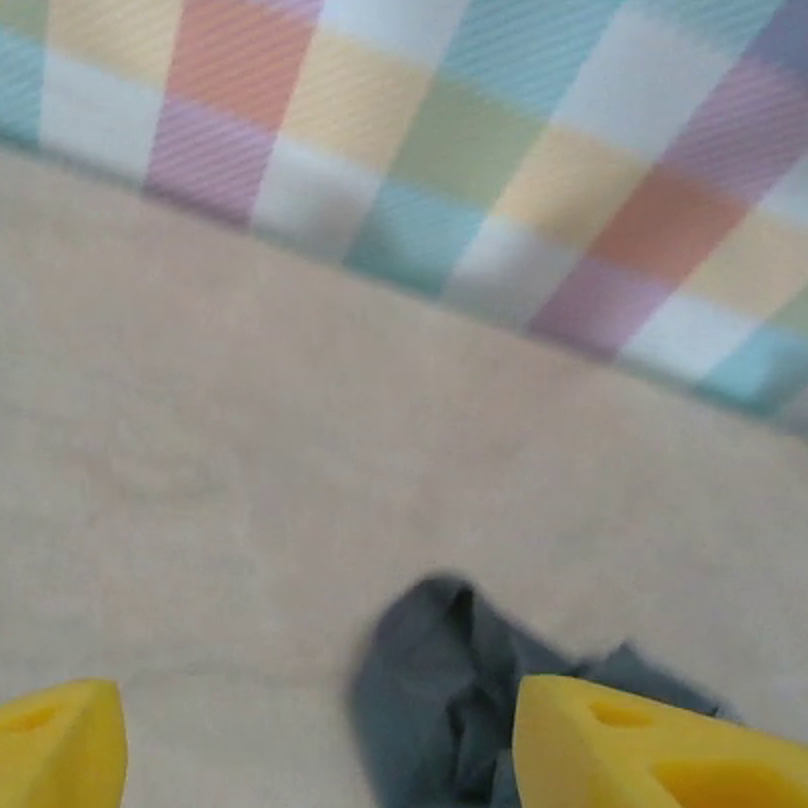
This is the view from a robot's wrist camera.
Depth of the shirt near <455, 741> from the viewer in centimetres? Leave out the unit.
42.3
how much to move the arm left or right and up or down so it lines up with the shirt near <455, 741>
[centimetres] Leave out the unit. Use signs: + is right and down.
+7.7, +26.8
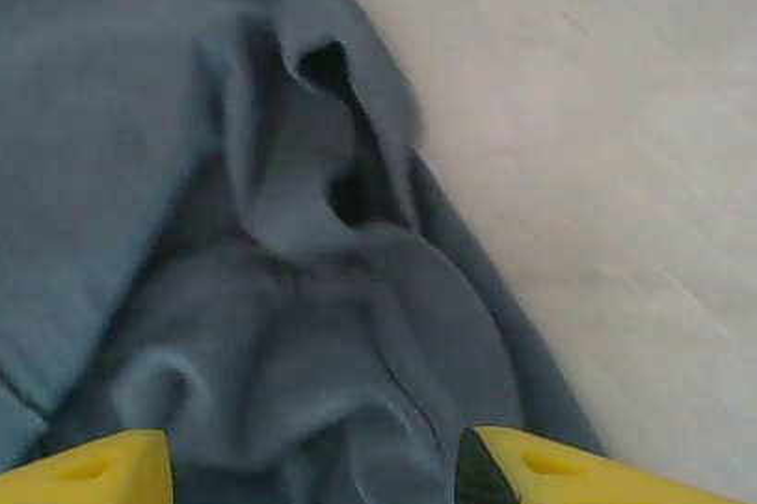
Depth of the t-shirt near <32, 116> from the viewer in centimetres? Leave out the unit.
24.7
